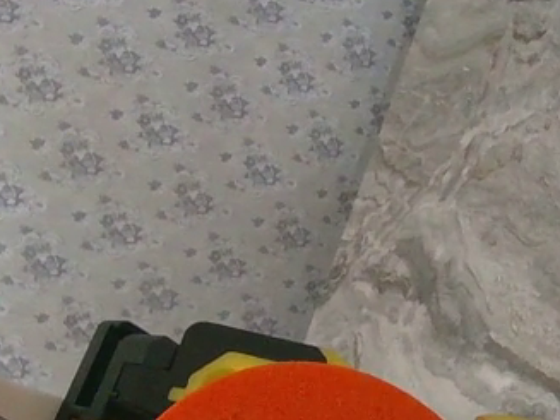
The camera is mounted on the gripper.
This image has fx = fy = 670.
what depth is the spot at pixel 136,119 at
[cm]
72.7 cm

Say which is more distant from the camera: the spot at pixel 7,275 or the spot at pixel 524,129.
The spot at pixel 7,275

Estimate the true distance between the spot at pixel 166,383 and the spot at pixel 136,119. [cm]
58.9 cm

State how much farther from the camera the spot at pixel 286,326 is than the spot at pixel 166,383. [cm]
65.1 cm

From the camera, how far is the spot at pixel 178,112? [cm]
74.1 cm

